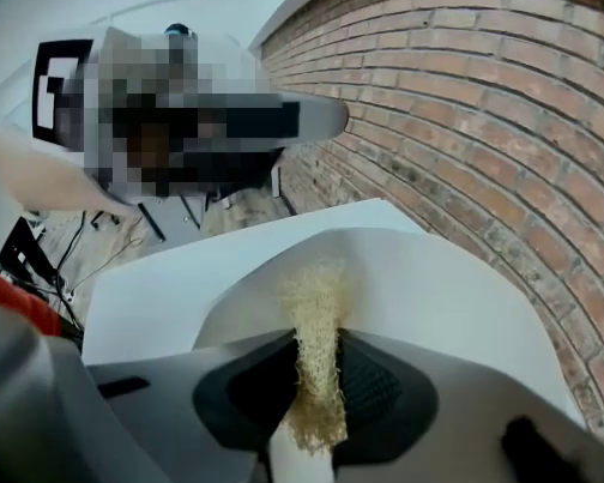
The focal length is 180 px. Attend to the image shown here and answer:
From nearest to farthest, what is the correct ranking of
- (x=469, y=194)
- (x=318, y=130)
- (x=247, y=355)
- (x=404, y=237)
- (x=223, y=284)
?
(x=247, y=355)
(x=318, y=130)
(x=404, y=237)
(x=223, y=284)
(x=469, y=194)

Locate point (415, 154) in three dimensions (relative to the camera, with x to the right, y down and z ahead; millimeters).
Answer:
(295, -234, 398)

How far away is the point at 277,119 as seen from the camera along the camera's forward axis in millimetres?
80

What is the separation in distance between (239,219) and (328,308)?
160.3cm

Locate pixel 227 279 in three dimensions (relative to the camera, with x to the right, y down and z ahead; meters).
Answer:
(-0.110, 0.056, 0.256)

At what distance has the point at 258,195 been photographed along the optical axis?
1.846 meters

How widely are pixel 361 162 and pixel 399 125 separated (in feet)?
0.685

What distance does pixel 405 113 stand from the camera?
14.93 inches

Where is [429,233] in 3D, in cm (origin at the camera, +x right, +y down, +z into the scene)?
(34.4, -2.3, 42.2)

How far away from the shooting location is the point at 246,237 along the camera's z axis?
1.031 ft

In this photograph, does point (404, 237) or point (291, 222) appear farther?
point (291, 222)

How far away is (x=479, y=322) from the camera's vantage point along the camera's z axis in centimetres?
13.6

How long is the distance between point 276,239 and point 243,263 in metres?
0.069

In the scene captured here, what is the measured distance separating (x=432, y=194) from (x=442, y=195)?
3.1 cm

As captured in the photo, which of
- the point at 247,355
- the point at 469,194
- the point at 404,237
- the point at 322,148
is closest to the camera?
the point at 247,355

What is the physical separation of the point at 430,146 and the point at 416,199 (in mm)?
147

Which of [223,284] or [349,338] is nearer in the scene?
[349,338]

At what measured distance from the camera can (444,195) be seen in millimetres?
358

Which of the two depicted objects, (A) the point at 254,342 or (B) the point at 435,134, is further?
(B) the point at 435,134

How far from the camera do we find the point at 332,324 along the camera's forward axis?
0.307 ft

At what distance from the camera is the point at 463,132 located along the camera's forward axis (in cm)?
26.4

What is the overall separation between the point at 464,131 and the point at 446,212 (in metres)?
0.194

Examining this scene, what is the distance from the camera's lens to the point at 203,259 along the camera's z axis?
0.281 metres
